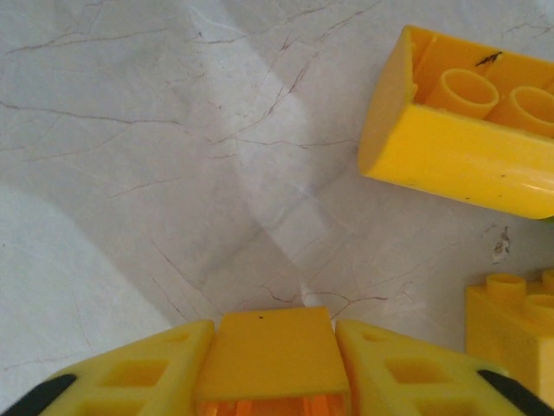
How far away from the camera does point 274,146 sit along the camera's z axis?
10.2 cm

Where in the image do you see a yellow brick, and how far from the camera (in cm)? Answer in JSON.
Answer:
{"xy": [274, 360], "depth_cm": 7.7}

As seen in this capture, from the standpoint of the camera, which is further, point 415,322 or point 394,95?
point 415,322

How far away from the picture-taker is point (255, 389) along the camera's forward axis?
68 millimetres

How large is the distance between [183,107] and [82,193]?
0.138 feet

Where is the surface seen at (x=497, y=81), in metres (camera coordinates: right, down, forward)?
(0.054, -0.031, 0.081)

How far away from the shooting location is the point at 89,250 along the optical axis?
0.108 m

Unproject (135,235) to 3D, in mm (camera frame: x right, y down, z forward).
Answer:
(-43, 8, 107)

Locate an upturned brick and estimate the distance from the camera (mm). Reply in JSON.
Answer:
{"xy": [458, 139], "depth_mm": 66}

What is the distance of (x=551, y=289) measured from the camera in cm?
9.5

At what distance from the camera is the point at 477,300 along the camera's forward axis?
0.097 m

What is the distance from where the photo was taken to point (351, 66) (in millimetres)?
98

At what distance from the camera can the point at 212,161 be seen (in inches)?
4.05

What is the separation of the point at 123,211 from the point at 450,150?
0.301 feet

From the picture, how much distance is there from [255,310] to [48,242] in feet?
0.232

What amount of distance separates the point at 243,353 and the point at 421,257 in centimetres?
6.1

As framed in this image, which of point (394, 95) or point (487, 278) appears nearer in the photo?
point (394, 95)

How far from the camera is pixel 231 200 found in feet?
0.342

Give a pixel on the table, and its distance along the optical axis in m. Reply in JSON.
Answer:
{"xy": [130, 131], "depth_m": 0.103}

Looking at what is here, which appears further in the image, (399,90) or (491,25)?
(491,25)
